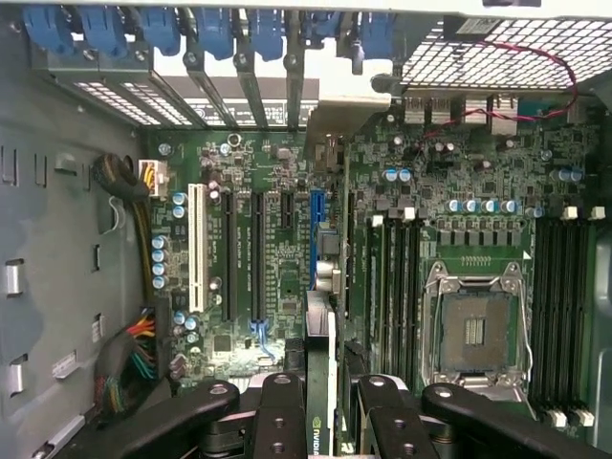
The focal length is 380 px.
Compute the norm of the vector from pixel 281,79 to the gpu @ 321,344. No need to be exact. They're about 0.11 m apart.
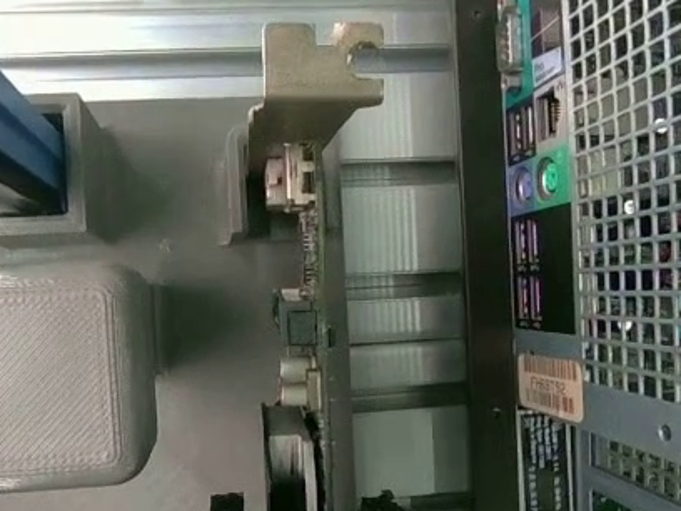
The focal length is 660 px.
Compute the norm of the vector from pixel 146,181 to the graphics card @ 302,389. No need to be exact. They're about 0.10 m apart.
